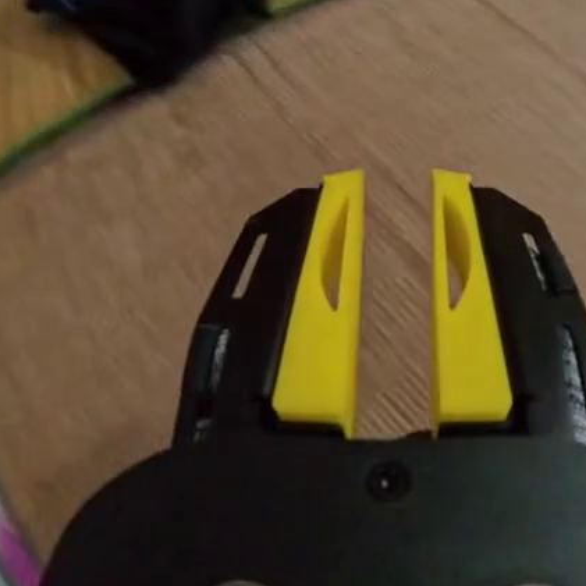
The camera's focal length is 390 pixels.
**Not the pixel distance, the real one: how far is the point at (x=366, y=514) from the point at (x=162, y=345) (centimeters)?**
31.0 cm

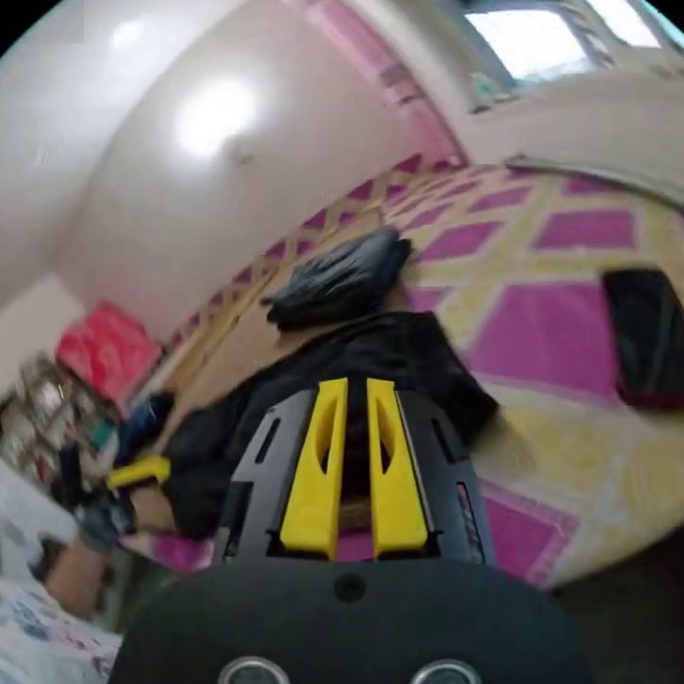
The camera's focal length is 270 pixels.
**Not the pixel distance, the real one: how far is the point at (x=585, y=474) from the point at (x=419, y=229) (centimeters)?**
80.8 cm

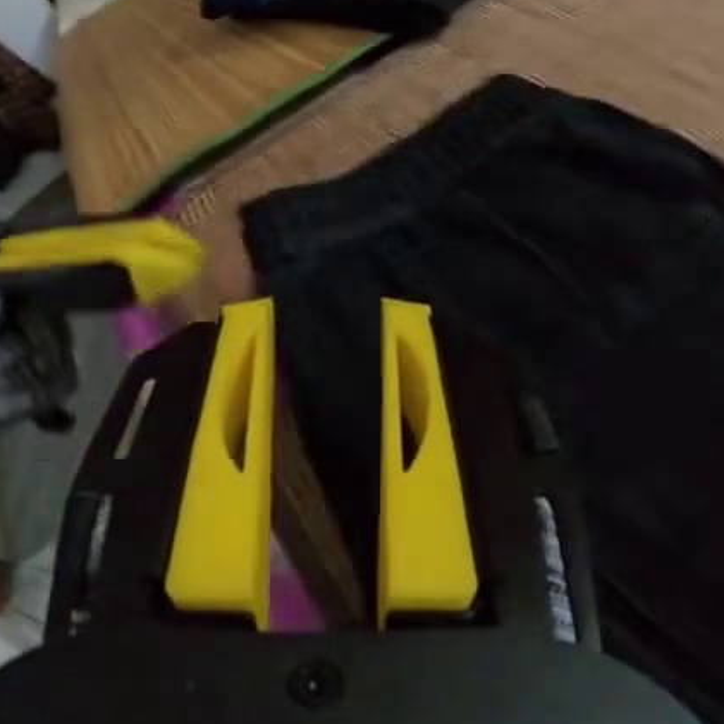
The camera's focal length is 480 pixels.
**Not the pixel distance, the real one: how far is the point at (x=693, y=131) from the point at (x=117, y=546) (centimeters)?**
42.1 cm

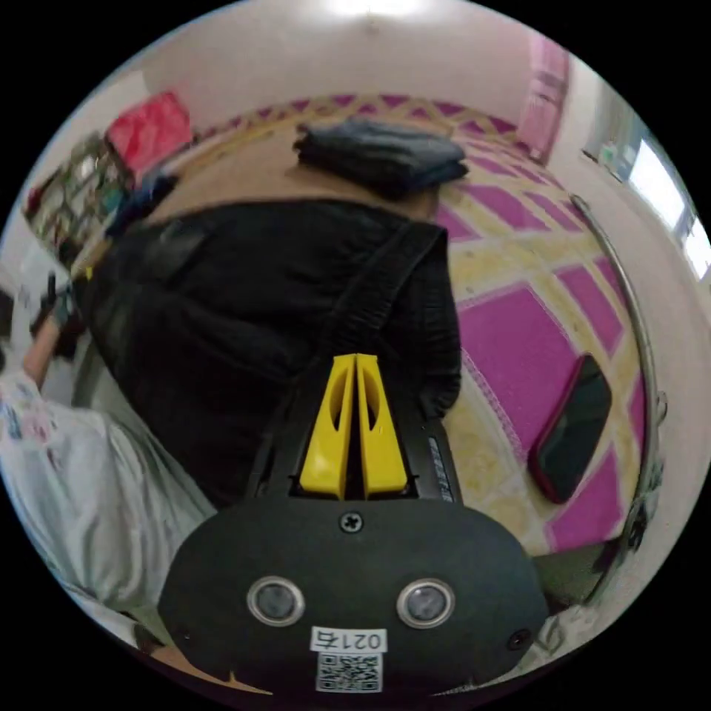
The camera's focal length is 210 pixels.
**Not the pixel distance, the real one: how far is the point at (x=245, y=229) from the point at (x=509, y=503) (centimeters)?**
47.8 cm

